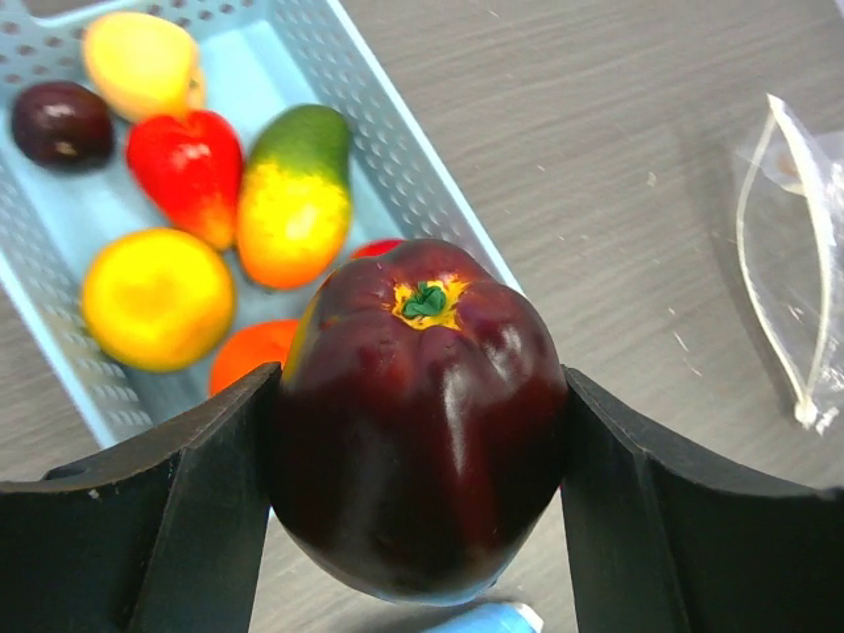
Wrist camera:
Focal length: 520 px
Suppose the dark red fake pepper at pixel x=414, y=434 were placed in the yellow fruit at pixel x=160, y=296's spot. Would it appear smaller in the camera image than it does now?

Yes

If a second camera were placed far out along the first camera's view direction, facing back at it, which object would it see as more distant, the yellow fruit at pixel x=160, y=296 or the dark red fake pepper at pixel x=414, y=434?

The dark red fake pepper

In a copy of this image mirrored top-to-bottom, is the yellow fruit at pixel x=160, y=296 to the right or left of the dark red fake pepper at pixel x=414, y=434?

Left

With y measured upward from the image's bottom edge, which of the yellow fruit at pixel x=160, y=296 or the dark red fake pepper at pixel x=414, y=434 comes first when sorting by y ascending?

The dark red fake pepper

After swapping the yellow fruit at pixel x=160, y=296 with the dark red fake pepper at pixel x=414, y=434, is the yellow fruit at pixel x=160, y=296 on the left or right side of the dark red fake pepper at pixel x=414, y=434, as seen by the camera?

Right

